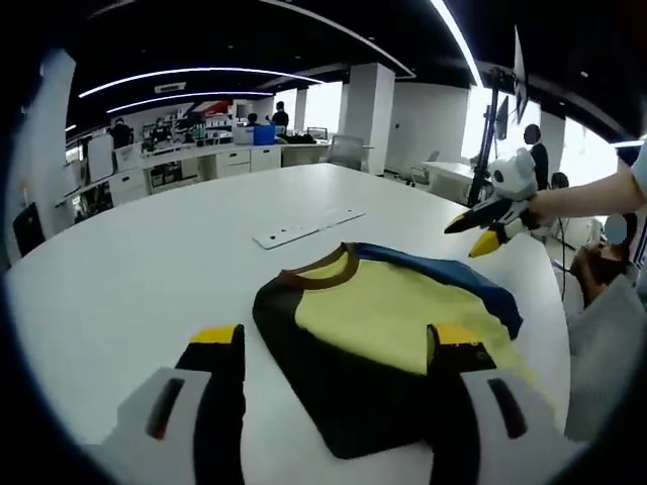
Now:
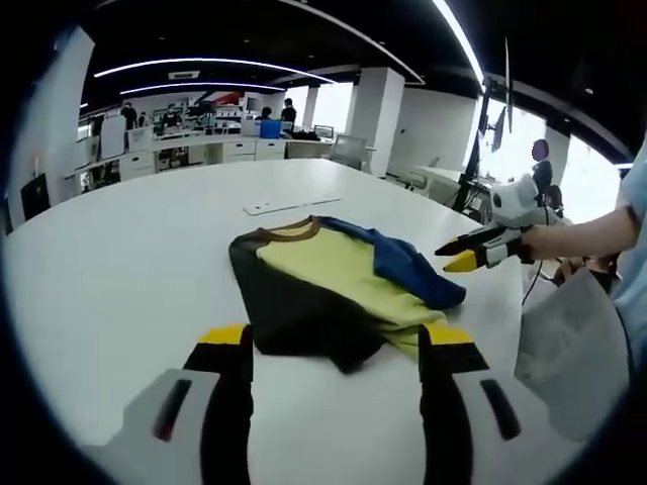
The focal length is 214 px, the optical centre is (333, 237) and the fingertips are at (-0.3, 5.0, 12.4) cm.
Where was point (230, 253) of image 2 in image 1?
[256, 319]
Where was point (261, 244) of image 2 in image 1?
[292, 295]
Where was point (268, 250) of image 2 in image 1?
[304, 306]
